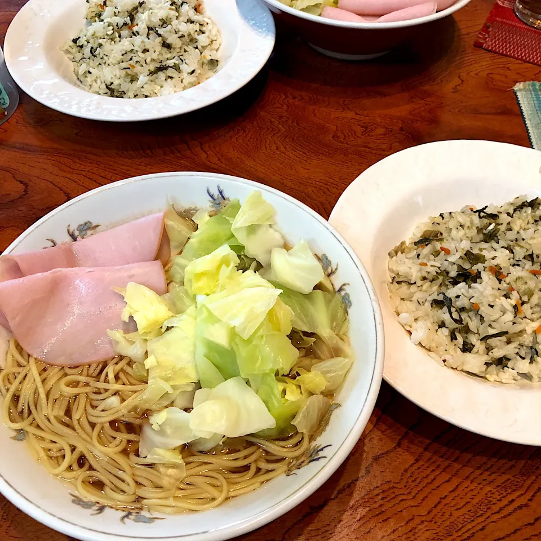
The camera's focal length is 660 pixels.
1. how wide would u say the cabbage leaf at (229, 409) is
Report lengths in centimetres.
4.5 cm
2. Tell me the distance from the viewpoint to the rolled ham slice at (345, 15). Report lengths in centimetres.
61.3 cm
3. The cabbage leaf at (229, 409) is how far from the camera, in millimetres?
370 mm
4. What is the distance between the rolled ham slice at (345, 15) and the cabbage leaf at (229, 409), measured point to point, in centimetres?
40.7 cm
